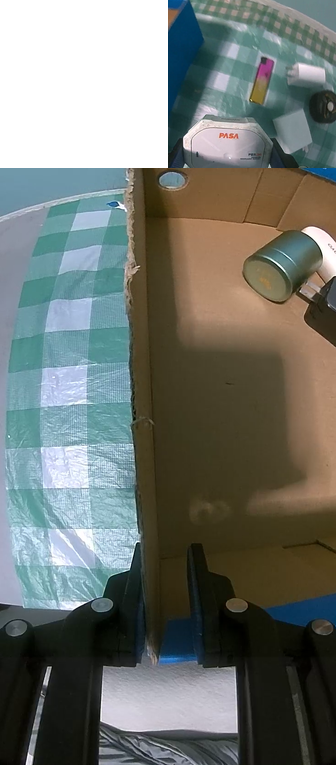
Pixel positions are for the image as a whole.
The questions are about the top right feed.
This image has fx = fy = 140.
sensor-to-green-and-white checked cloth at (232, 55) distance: 9.5 inches.
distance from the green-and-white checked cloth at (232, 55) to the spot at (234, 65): 0.7 inches.
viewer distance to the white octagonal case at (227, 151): 3.6 inches.
